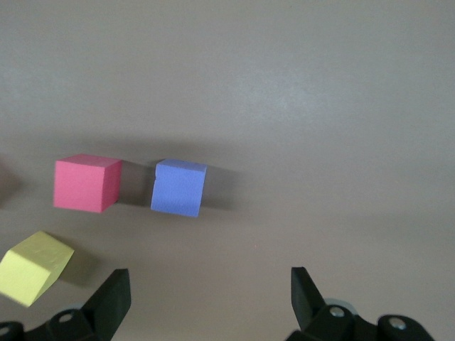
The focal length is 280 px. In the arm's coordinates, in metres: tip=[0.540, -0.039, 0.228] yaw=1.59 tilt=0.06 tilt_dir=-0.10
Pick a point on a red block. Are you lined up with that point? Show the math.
Red block: at (87, 179)
Where the gripper would land: (221, 185)
Error right in the picture ~ -0.159 m
Error up in the picture ~ 0.022 m
Picture right, in the arm's axes = (cos(yaw), sin(yaw)) = (cos(1.59), sin(1.59)) = (-0.019, 1.000)
Picture up, in the arm's axes = (-sin(yaw), cos(yaw)) = (-1.000, -0.019)
Move = error right * picture right + error up * picture up = -0.159 * (-0.019, 1.000) + 0.022 * (-1.000, -0.019) = (-0.019, -0.159) m
Goal = tip + move = (0.540, -0.039) + (-0.019, -0.159) = (0.521, -0.198) m
Distance to move = sqrt((-0.019)**2 + (-0.159)**2) = 0.160 m
Lined up (within 0.02 m)? 0.160 >= 0.02, so no
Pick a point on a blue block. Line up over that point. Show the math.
Blue block: at (179, 181)
Where the gripper would land: (221, 185)
Error right in the picture ~ -0.049 m
Error up in the picture ~ 0.018 m
Picture right, in the arm's axes = (cos(yaw), sin(yaw)) = (cos(1.59), sin(1.59)) = (-0.019, 1.000)
Picture up, in the arm's axes = (-sin(yaw), cos(yaw)) = (-1.000, -0.019)
Move = error right * picture right + error up * picture up = -0.049 * (-0.019, 1.000) + 0.018 * (-1.000, -0.019) = (-0.017, -0.049) m
Goal = tip + move = (0.540, -0.039) + (-0.017, -0.049) = (0.523, -0.088) m
Distance to move = sqrt((-0.017)**2 + (-0.049)**2) = 0.052 m
Lined up before the move (within 0.02 m)? 0.052 >= 0.02, so no
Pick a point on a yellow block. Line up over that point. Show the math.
Yellow block: at (33, 264)
Where the gripper would land: (221, 185)
Error right in the picture ~ -0.240 m
Error up in the picture ~ -0.088 m
Picture right, in the arm's axes = (cos(yaw), sin(yaw)) = (cos(1.59), sin(1.59)) = (-0.019, 1.000)
Picture up, in the arm's axes = (-sin(yaw), cos(yaw)) = (-1.000, -0.019)
Move = error right * picture right + error up * picture up = -0.240 * (-0.019, 1.000) + (-0.088) * (-1.000, -0.019) = (0.093, -0.238) m
Goal = tip + move = (0.540, -0.039) + (0.093, -0.238) = (0.633, -0.277) m
Distance to move = sqrt(0.093**2 + (-0.238)**2) = 0.256 m
Lined up before the move (within 0.02 m)? 0.256 >= 0.02, so no
